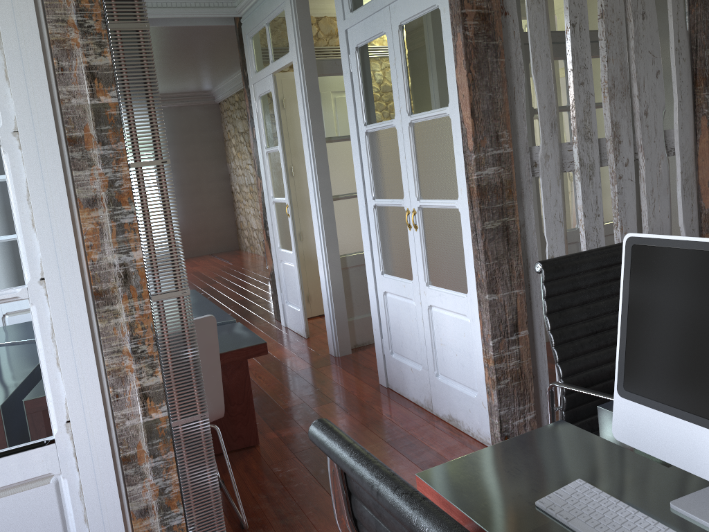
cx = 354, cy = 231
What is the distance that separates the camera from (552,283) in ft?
6.62

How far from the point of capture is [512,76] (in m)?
2.32

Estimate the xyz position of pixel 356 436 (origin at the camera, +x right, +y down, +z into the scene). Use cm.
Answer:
(1, 107, 320)

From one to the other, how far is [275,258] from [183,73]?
4813 millimetres

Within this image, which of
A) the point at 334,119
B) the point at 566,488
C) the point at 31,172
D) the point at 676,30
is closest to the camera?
the point at 566,488

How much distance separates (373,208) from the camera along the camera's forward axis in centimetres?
363

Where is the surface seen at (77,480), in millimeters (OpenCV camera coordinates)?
(-819, 734, 1811)

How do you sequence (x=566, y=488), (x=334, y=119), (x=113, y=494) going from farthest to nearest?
(x=334, y=119)
(x=113, y=494)
(x=566, y=488)

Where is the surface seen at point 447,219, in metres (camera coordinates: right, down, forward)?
(0.45, -0.06, 2.96)

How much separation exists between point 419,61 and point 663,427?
219 cm

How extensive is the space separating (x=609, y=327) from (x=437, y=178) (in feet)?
3.84

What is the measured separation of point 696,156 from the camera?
2812 mm

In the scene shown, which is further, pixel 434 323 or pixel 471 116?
pixel 434 323

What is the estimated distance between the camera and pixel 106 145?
178 cm

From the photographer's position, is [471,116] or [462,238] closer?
[471,116]

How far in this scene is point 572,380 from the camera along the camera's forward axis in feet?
6.43

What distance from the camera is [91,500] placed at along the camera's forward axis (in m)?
1.82

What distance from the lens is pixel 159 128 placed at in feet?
5.94

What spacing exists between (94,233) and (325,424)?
112cm

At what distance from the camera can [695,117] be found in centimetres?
279

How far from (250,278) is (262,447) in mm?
5251

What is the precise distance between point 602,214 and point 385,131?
1285mm

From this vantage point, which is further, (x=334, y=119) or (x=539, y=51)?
(x=334, y=119)
